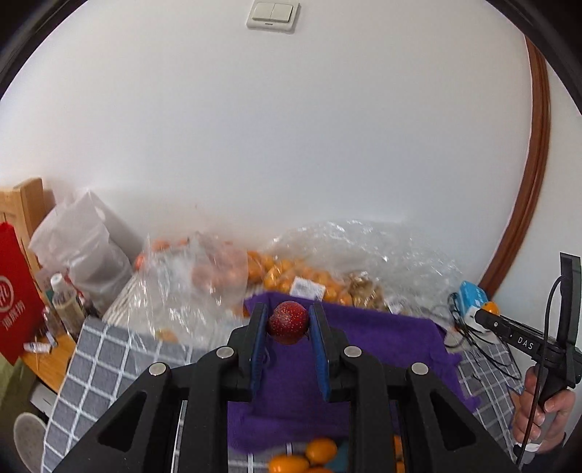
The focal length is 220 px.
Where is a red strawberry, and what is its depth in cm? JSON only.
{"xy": [287, 324], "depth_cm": 10.5}
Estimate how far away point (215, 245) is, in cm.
36.9
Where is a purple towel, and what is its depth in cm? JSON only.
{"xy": [287, 409], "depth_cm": 21.6}
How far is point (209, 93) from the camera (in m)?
0.315
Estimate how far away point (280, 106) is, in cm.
33.7
